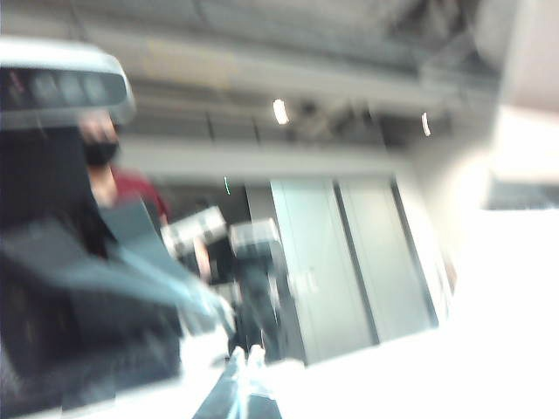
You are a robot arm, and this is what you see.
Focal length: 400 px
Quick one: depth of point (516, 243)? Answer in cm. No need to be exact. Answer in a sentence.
The z-distance from the camera to point (516, 243) is 36 centimeters.

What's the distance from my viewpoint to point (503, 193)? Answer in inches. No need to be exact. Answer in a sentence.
The depth of point (503, 193) is 16 inches.

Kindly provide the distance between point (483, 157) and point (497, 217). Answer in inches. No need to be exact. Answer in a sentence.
The distance separating point (483, 157) and point (497, 217) is roughly 4 inches.

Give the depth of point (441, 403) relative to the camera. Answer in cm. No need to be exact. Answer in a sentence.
The distance between the lens and point (441, 403) is 23 centimeters.

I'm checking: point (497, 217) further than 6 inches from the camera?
yes

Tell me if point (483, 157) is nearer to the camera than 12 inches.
no

